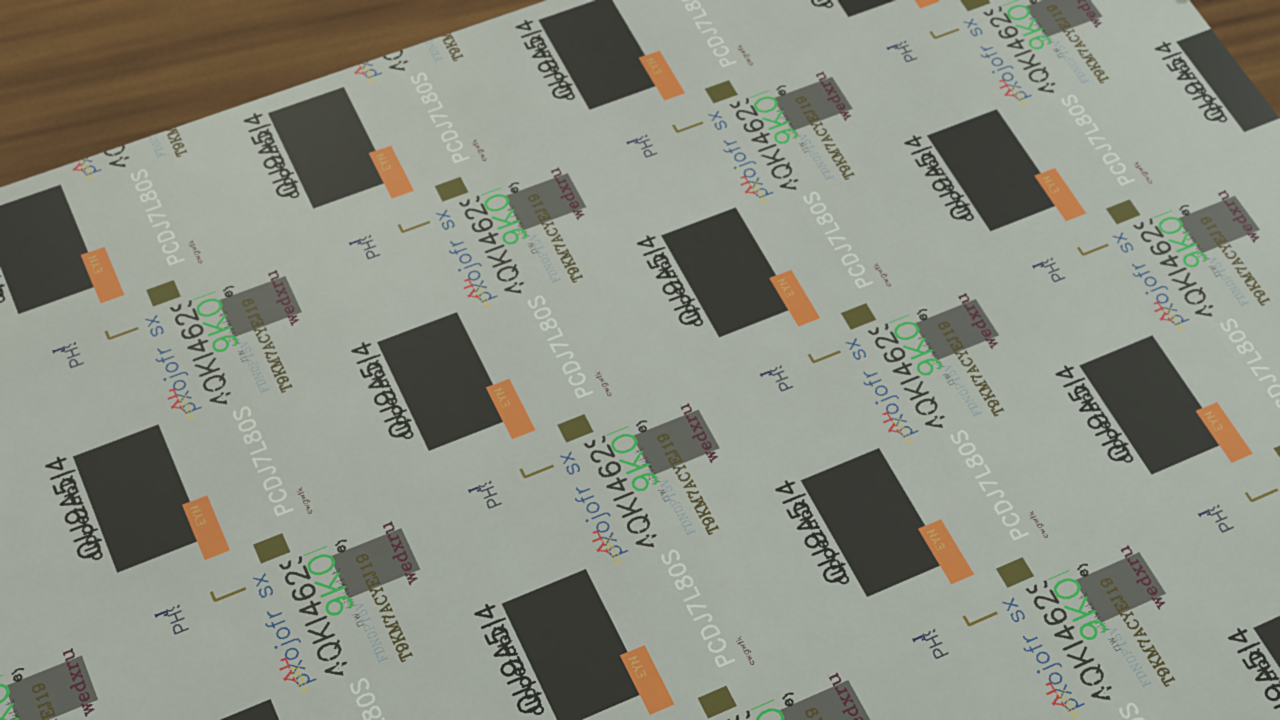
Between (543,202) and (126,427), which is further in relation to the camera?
(543,202)

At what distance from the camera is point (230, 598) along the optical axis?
336 mm

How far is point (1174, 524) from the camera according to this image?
1.135 feet

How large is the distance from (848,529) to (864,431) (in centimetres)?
1.8

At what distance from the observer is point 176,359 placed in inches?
14.07

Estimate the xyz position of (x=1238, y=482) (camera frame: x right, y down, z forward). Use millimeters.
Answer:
(96, 20, 350)

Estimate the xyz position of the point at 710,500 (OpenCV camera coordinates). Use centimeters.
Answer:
(1.1, 2.2, 34.6)

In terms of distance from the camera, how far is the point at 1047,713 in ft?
1.079

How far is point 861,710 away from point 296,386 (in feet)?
0.344

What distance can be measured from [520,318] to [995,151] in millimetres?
90

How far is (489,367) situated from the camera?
35.8 centimetres

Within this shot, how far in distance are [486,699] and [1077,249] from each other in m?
0.128

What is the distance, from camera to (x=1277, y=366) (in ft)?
1.187

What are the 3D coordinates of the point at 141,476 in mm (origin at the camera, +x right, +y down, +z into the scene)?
(-79, 18, 346)

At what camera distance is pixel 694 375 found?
1.175 feet

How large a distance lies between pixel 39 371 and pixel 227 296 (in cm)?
3.3

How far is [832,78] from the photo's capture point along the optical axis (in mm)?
391

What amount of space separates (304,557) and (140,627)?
1.06 inches

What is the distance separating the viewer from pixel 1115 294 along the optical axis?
1.208 feet
